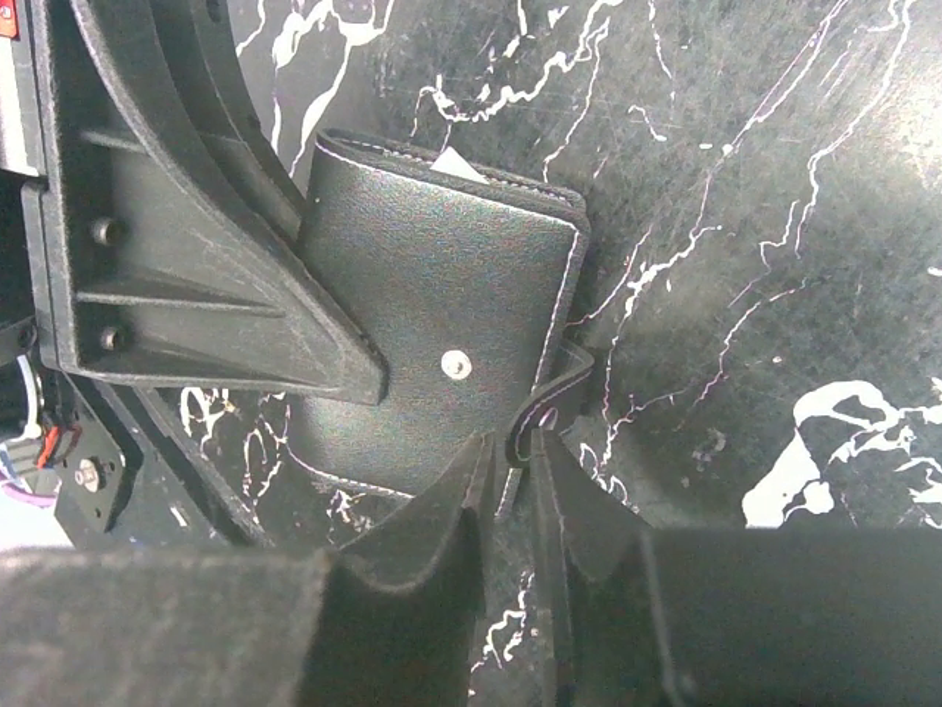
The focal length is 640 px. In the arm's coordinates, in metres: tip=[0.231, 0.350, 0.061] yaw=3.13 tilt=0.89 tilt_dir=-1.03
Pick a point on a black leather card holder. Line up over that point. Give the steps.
Black leather card holder: at (443, 254)
Where the gripper would land: (573, 415)
Error right in the picture ~ -0.023 m
Error up in the picture ~ 0.043 m
Picture right, in the arm's axes = (cos(yaw), sin(yaw)) = (cos(3.13), sin(3.13)) = (-1.000, 0.012)
Picture up, in the arm's axes = (-sin(yaw), cos(yaw)) = (-0.012, -1.000)
Move = error right * picture right + error up * picture up = -0.023 * (-1.000, 0.012) + 0.043 * (-0.012, -1.000) = (0.022, -0.043) m
New position = tip + move = (0.231, 0.350) + (0.022, -0.043) = (0.253, 0.307) m
Distance to move = sqrt(0.022**2 + (-0.043)**2) = 0.048 m
Lined up already (within 0.02 m)? 0.048 >= 0.02, so no
